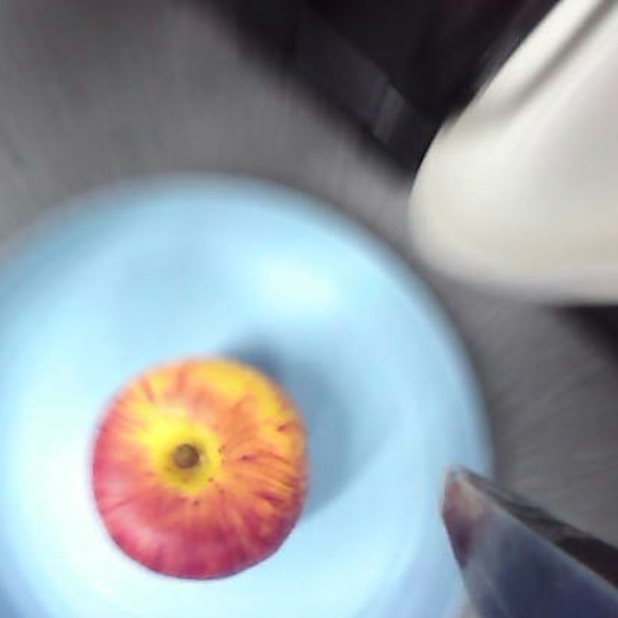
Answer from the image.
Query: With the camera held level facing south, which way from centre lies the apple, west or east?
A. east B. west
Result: A
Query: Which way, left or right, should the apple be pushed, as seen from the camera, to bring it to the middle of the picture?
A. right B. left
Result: A
